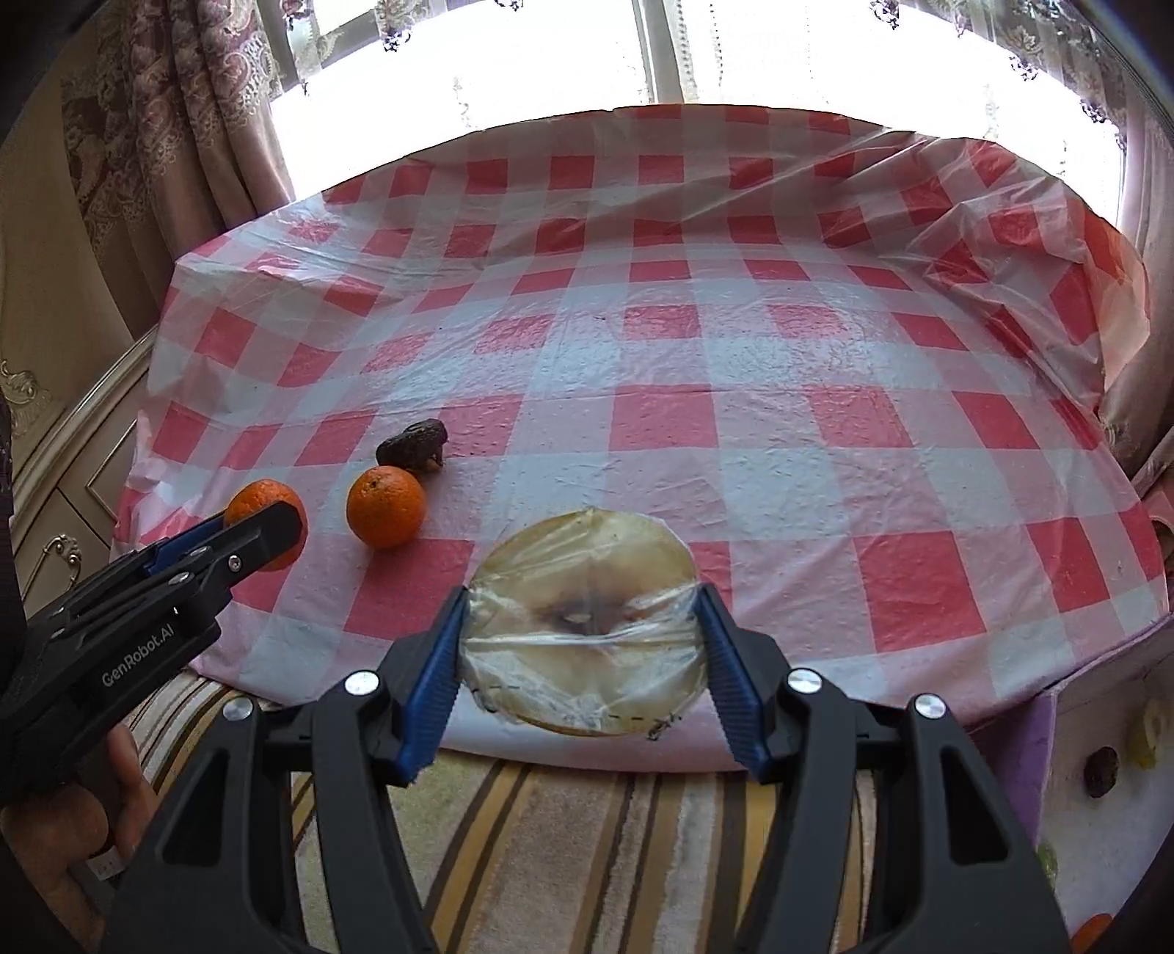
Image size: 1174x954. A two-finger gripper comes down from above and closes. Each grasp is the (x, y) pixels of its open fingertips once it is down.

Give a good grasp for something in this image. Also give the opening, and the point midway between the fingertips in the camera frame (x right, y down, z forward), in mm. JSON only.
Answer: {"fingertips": [[348, 557], [443, 484]], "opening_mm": 63, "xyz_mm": [-96, 19, 214]}

